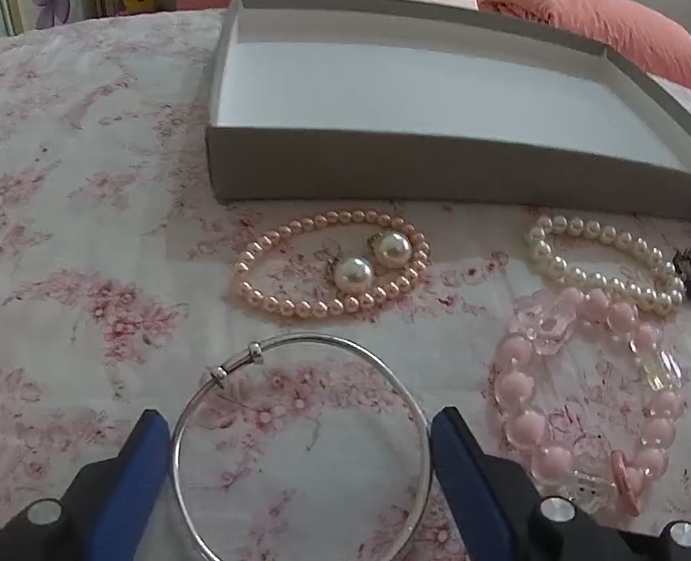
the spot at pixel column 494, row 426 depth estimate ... 13.8 centimetres.
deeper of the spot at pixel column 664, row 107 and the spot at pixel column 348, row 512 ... The spot at pixel column 664, row 107.
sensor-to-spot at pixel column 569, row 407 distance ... 14.5 centimetres.
